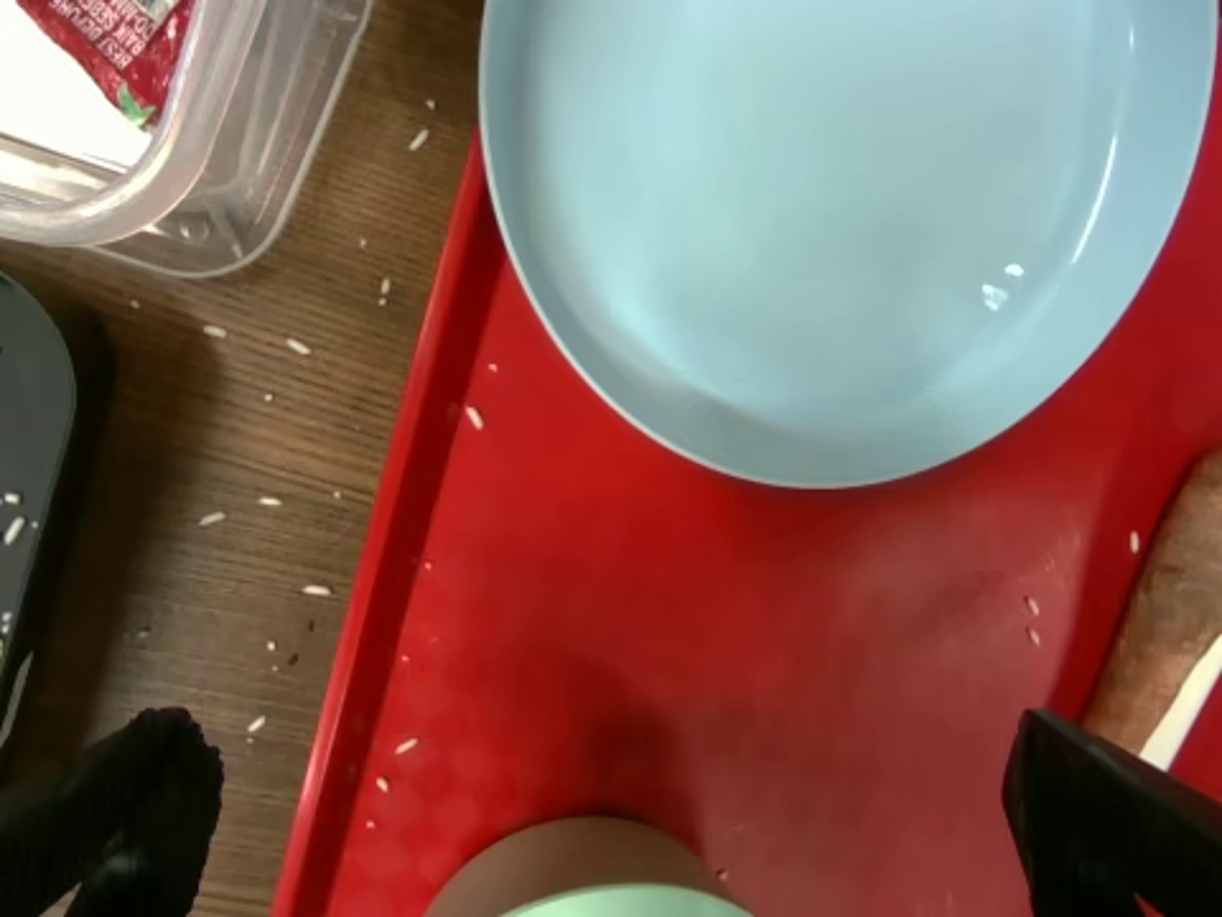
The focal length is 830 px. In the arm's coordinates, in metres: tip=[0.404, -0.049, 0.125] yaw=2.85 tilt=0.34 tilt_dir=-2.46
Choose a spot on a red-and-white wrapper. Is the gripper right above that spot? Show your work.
Red-and-white wrapper: at (115, 39)
Where the gripper would land: (513, 497)
Error right in the picture ≈ -0.084 m
Error up in the picture ≈ 0.106 m
Picture right, in the arm's axes = (cos(yaw), sin(yaw)) = (cos(2.85), sin(2.85)) = (-0.958, 0.287)
Picture up, in the arm's axes = (-sin(yaw), cos(yaw)) = (-0.287, -0.958)
Move = error right * picture right + error up * picture up = -0.084 * (-0.958, 0.287) + 0.106 * (-0.287, -0.958) = (0.050, -0.126) m
New position = tip + move = (0.404, -0.049) + (0.050, -0.126) = (0.454, -0.175) m
Length of the move = sqrt(0.050^2 + (-0.126)^2) = 0.136 m
Lined up (within 0.02 m)? 0.136 >= 0.02, so no
